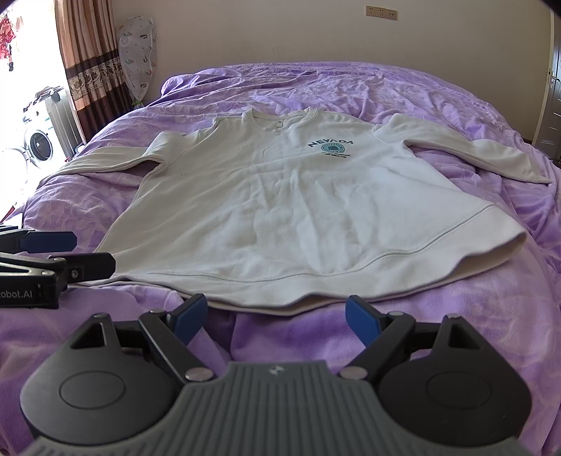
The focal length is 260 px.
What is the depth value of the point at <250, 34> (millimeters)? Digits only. 1598
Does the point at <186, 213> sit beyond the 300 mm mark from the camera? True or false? True.
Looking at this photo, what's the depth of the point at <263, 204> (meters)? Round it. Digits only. 0.38
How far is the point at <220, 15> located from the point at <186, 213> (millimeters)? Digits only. 2031
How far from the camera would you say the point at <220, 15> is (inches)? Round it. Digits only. 58
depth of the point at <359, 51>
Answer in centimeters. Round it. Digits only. 161
